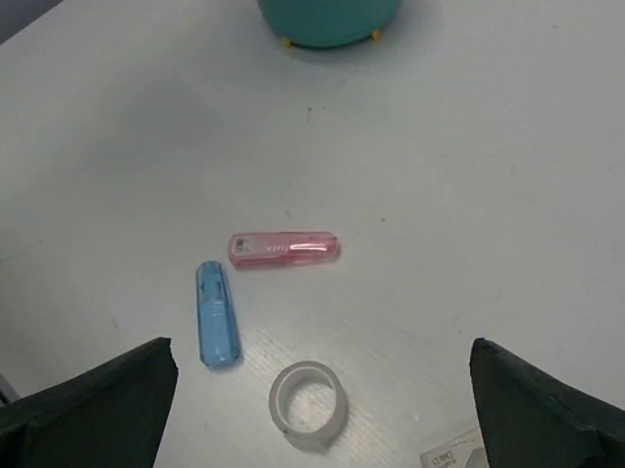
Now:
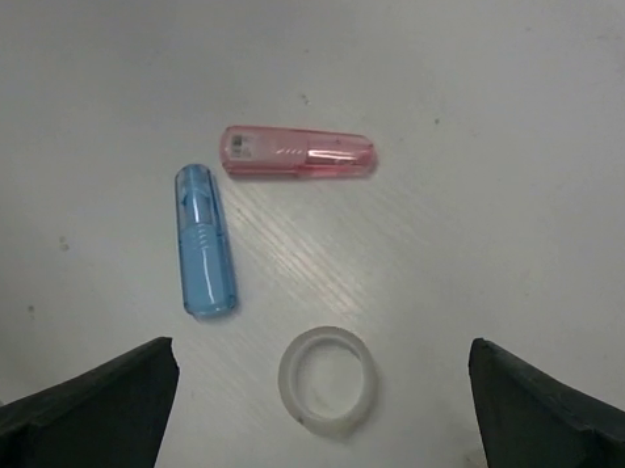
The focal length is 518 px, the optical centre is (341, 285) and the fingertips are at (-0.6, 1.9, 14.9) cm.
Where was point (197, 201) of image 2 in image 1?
[211, 284]
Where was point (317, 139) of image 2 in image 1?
[296, 237]
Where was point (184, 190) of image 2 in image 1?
[202, 279]
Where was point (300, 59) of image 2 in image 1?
[284, 189]
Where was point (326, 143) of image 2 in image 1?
[303, 239]
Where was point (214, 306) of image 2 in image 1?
[221, 355]
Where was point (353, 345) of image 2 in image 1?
[326, 374]
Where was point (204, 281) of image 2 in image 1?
[214, 338]
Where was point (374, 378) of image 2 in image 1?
[345, 401]
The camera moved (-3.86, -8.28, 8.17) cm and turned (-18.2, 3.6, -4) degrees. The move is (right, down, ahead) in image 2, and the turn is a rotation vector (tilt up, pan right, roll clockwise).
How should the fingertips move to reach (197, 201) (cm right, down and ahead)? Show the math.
In image 1: (211, 284)
Lens distortion: small
Corrected for the turn = (211, 284) rotated by (18.2, -3.6, 4) degrees = (174, 101)
Disparity in y = 101 − 201 = -100 px
Pixels from centre = 101 − 285 = -184 px
Depth = (focal length × move down − pixels from centre × move ahead) / disparity = (518 × (-8.28) − (-184) × 8.17) / (-100) = (-4289.04 − (-1503.28)) / (-100) = -2785.76 / (-100) = 27.9 cm
Right of the camera = (x − centre x) × depth / focal length = (197 − 341) × 27.9 / 518 = -7.8 cm
Down from the camera = (y − centre y) × depth / focal length = (201 − 285) × 27.9 / 518 = -4.5 cm
Offset = (right, down, depth) − fingertips = (-7.8, -4.5, 27.9) − (-0.6, 1.9, 14.9) = (-7.2, -6.4, 13.0) cm
If I closed now, would that point be between the fingertips? no
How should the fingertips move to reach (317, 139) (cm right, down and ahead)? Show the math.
In image 1: (296, 237)
Lens distortion: small
Corrected for the turn = (296, 237) rotated by (18.2, -3.6, 4) degrees = (267, 54)
Disparity in y = 54 − 139 = -85 px
Pixels from centre = 54 − 285 = -231 px
Depth = (focal length × move down − pixels from centre × move ahead) / disparity = (518 × (-8.28) − (-231) × 8.17) / (-85) = (-4289.04 − (-1887.27)) / (-85) = -2401.77 / (-85) = 28.3 cm
Right of the camera = (x − centre x) × depth / focal length = (317 − 341) × 28.3 / 518 = -1.3 cm
Down from the camera = (y − centre y) × depth / focal length = (139 − 285) × 28.3 / 518 = -8.0 cm
Offset = (right, down, depth) − fingertips = (-1.3, -8.0, 28.3) − (-0.6, 1.9, 14.9) = (-0.7, -9.9, 13.4) cm
If I closed now, would that point be between the fingertips? no
